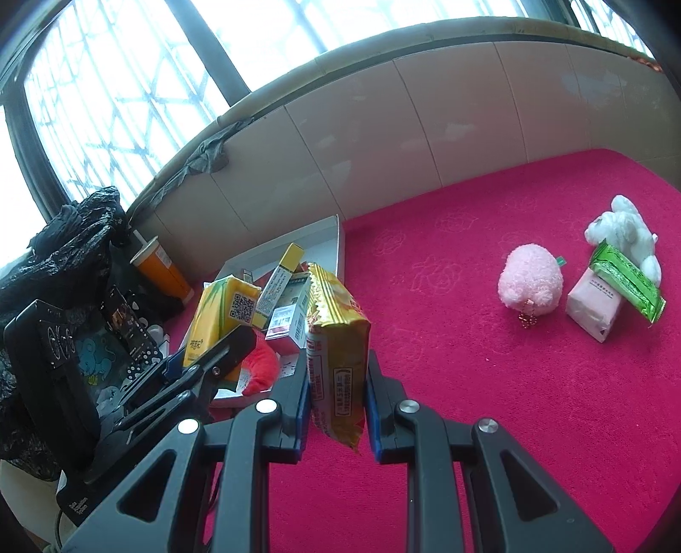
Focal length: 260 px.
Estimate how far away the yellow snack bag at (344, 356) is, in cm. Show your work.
Actual size ≈ 2.0 cm
Edge pixels: (307, 355), (368, 358)
Size in pixels = sqrt((368 - 307)^2 + (358 - 355)^2) = 61 px
Depth = focal length * actual size / size in pixels = 260 * 2.0 / 61 = 8.5 cm
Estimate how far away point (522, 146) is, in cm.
34.9
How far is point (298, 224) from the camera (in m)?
0.511
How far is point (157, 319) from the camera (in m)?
0.459
